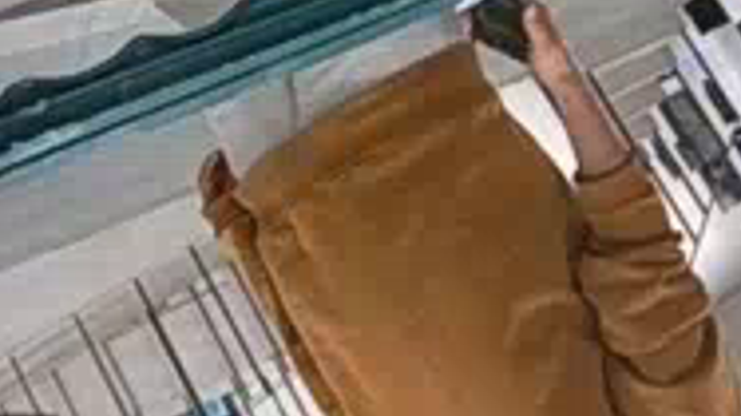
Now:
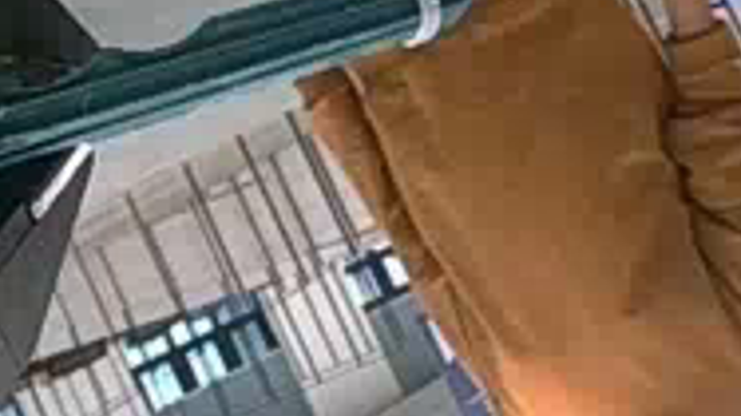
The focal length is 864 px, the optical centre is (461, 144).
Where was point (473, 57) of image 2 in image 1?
[359, 200]
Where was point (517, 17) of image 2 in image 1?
[405, 155]
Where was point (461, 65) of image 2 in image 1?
[348, 208]
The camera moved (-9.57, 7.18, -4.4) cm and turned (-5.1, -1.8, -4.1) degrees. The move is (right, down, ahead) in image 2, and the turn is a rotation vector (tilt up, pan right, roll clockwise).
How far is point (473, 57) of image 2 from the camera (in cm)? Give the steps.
In image 1: (359, 200)
Lens distortion: small
Corrected for the turn = (359, 200) rotated by (5.1, 1.8, 4.1) degrees = (386, 117)
Parallax in x = 386 - 473 = -87 px
Pixels from centre = 386 - 461 = -75 px
Depth = (focal length · move right - pixels from centre · move ahead) / parallax = (864 · (-9.57) - (-75) · (-4.4)) / (-87) = (-8268.48 - 330) / (-87) = -8598.48 / (-87) = 98.8 cm
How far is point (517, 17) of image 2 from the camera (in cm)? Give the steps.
In image 1: (405, 155)
Lens distortion: small
Corrected for the turn = (405, 155) rotated by (5.1, 1.8, 4.1) degrees = (434, 75)
Parallax in x = 434 - 517 = -83 px
Pixels from centre = 434 - 461 = -27 px
Depth = (focal length · move right - pixels from centre · move ahead) / parallax = (864 · (-9.57) - (-27) · (-4.4)) / (-83) = (-8268.48 - 118.8) / (-83) = -8387.28 / (-83) = 101.1 cm
